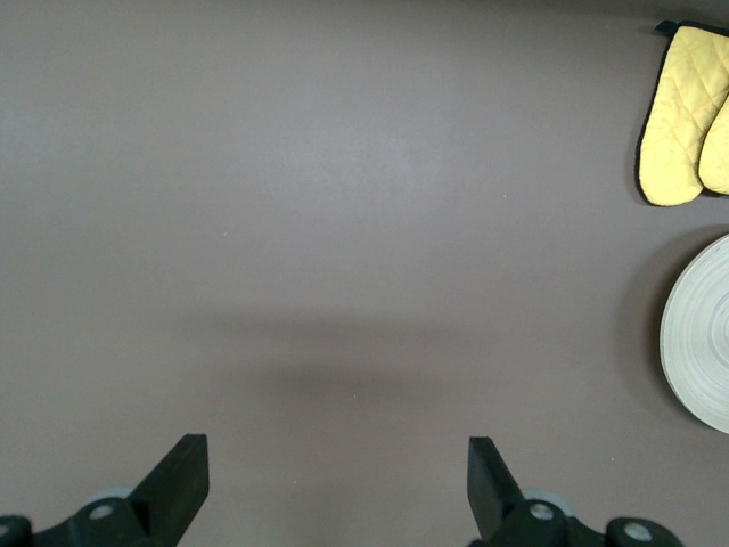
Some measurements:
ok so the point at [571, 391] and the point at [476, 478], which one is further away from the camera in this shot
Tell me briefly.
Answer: The point at [571, 391].
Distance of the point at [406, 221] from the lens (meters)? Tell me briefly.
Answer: 0.58 m or so.
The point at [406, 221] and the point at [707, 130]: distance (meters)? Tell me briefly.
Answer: About 0.41 m.
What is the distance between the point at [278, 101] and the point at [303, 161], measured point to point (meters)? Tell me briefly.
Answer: Around 0.08 m.
